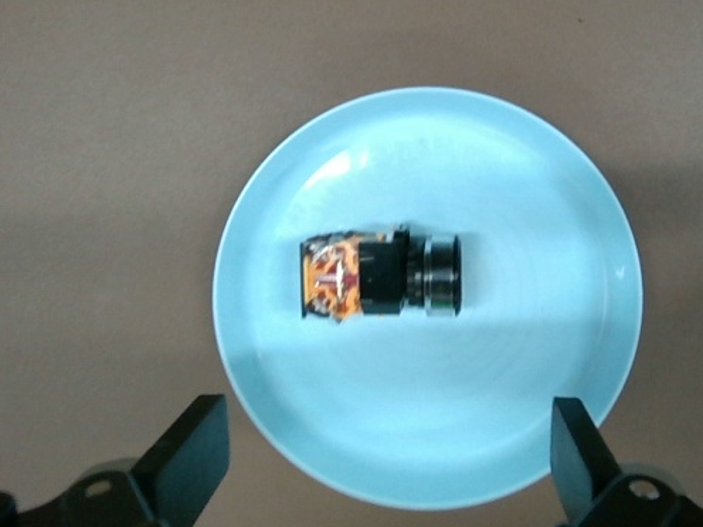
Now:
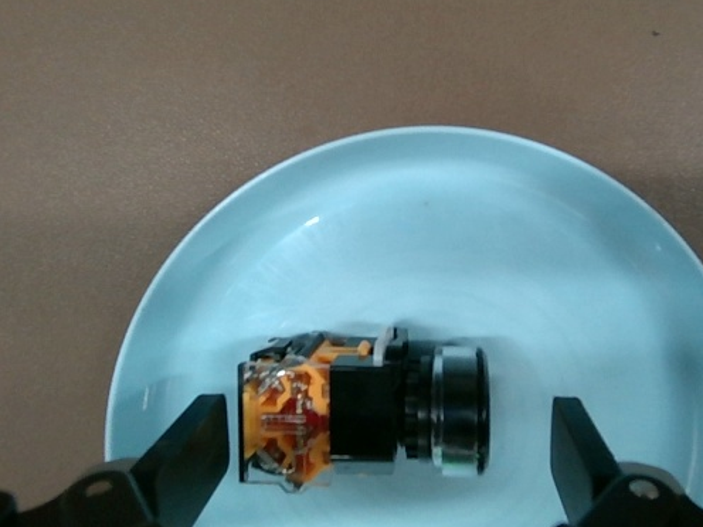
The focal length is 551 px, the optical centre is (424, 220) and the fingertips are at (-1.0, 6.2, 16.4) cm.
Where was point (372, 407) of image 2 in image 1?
[386, 270]
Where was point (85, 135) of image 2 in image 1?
[188, 98]
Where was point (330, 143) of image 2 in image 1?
[355, 100]
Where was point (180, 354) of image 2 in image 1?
[258, 245]
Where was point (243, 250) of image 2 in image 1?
[297, 174]
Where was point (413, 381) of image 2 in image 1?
[412, 255]
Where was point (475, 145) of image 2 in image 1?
[455, 101]
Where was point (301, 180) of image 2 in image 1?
[335, 126]
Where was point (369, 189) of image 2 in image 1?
[381, 131]
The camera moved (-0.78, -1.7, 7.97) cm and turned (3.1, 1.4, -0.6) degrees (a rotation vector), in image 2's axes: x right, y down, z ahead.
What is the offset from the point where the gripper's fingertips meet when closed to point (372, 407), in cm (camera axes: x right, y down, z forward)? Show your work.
Same point in image 1: (386, 270)
Lens distortion: small
With the camera's turn undone = (386, 270) rotated by (-3.1, -1.4, 0.6) degrees = (371, 300)
Parallax in y = 300 − 407 = -107 px
Pixels from centre = 300 − 220 = 80 px
Depth = (focal length × move down − pixels from centre × move ahead) ÷ parallax = (551 × (-1.7) − 80 × 7.97) ÷ (-107) = (-936.7 − 637.6) ÷ (-107) = -1574.3 ÷ (-107) = 14.7 cm
Right of the camera = (x − centre x) × depth ÷ focal length = (372 − 424) × 14.7 ÷ 551 = -1.4 cm
Down from the camera = (y − centre y) × depth ÷ focal length = (407 − 220) × 14.7 ÷ 551 = 5.0 cm
From the fingertips = (right, down, depth) − fingertips = (-1.4, 5.0, 14.7) − (-1.0, 6.2, 16.4) = (-0.4, -1.2, -1.7) cm
Would closing now pinch that exact spot? maybe
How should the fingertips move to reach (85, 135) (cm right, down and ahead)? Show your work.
Same point in image 1: (188, 98)
Lens distortion: small
With the camera's turn undone = (188, 98) rotated by (-3.1, -1.4, 0.6) degrees = (176, 125)
Parallax in x = 176 − 85 = 91 px
Pixels from centre = 176 − 424 = -248 px
Depth = (focal length × move right − pixels from centre × move ahead) ÷ parallax = (551 × (-0.78) − (-248) × 7.97) ÷ 91 = (-429.78 − (-1976.56)) ÷ 91 = 1546.78 ÷ 91 = 17.0 cm
Right of the camera = (x − centre x) × depth ÷ focal length = (85 − 424) × 17.0 ÷ 551 = -10.5 cm
Down from the camera = (y − centre y) × depth ÷ focal length = (135 − 220) × 17.0 ÷ 551 = -2.6 cm
From the fingertips = (right, down, depth) − fingertips = (-10.5, -2.6, 17.0) − (-1.0, 6.2, 16.4) = (-9.5, -8.8, 0.6) cm
Would closing now pinch that exact spot? no
